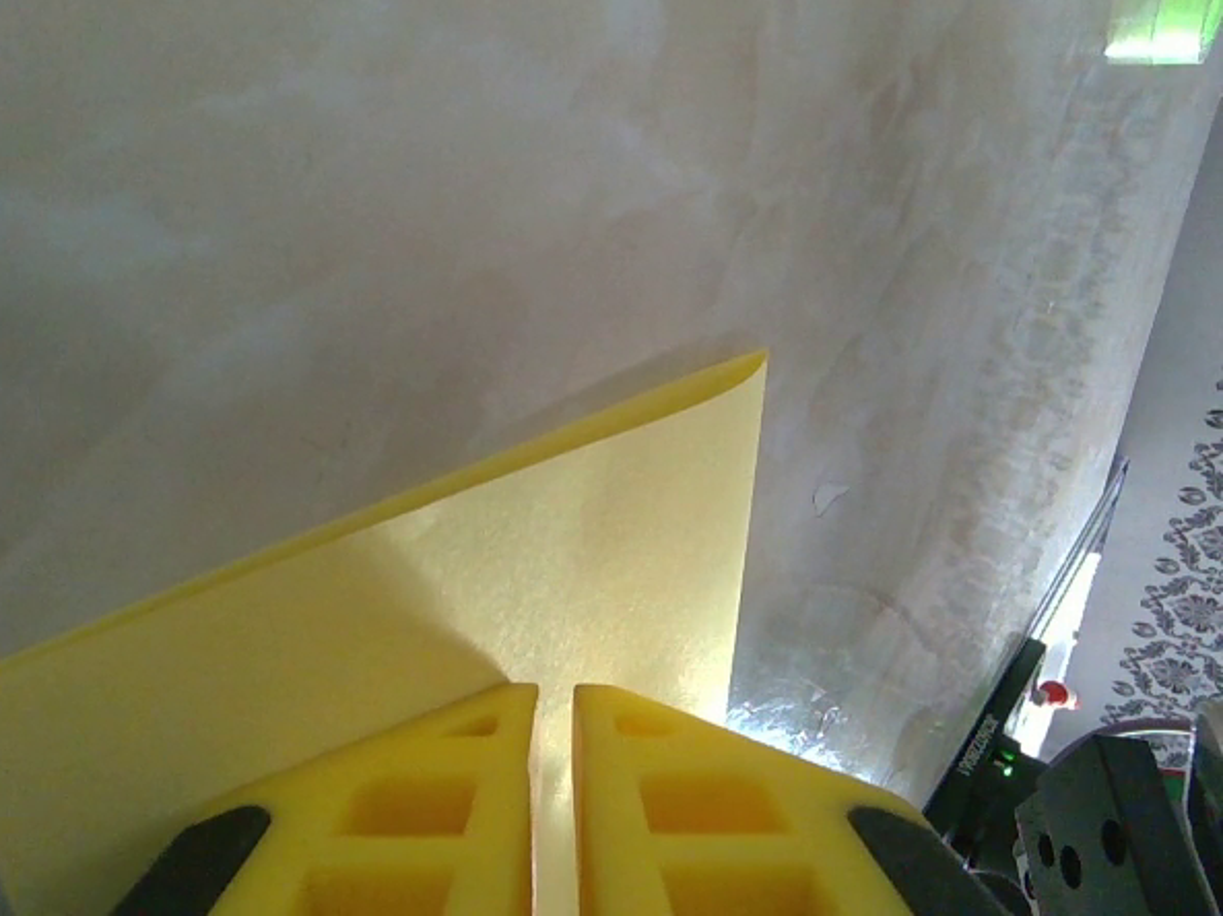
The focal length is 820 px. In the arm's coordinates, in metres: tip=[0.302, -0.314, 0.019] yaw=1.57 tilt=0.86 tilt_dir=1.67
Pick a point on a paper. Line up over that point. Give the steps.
Paper: pixel (522, 566)
Going straight down, the gripper lands at: (526, 705)
Offset right in the image ≈ -0.002 m
Offset up in the image ≈ 0.020 m
Image right, in the arm's axes = (cos(yaw), sin(yaw)) = (cos(1.57), sin(1.57)) = (0.001, 1.000)
Image up, in the arm's axes = (-sin(yaw), cos(yaw)) = (-1.000, 0.001)
Move = offset right × image right + offset up × image up = -0.002 × (0.001, 1.000) + 0.020 × (-1.000, 0.001) = (-0.020, -0.002) m
New position = tip + move = (0.302, -0.314) + (-0.020, -0.002) = (0.282, -0.316) m
Length of the move = √((-0.020)² + (-0.002)²) = 0.02010 m
Lined up already (within 0.02 m)? 0.02010 ≥ 0.02, so no
